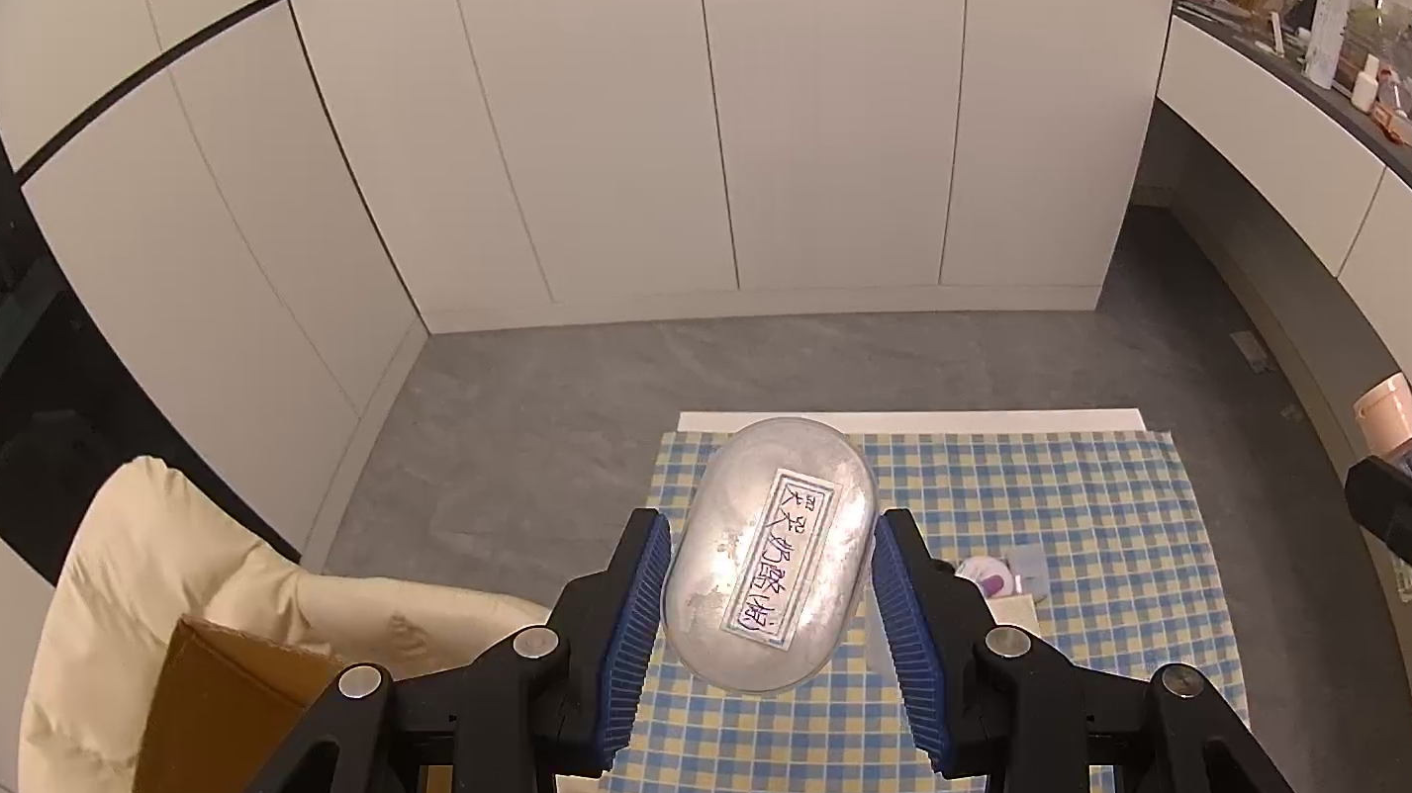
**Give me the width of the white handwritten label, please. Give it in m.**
About 0.013 m, judging by the image.

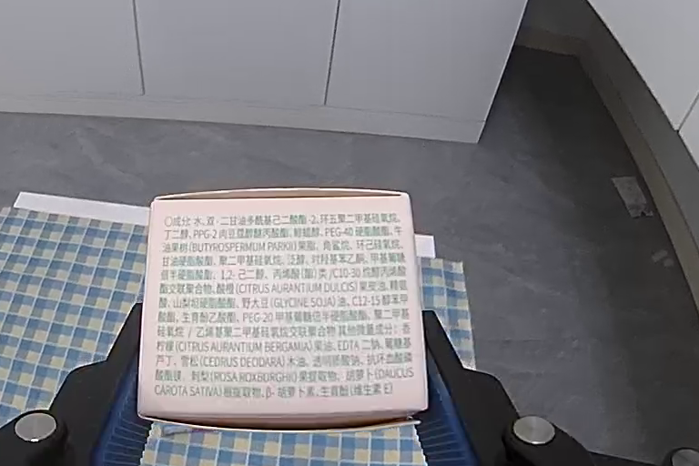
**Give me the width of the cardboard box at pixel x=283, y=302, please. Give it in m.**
About 0.048 m, judging by the image.

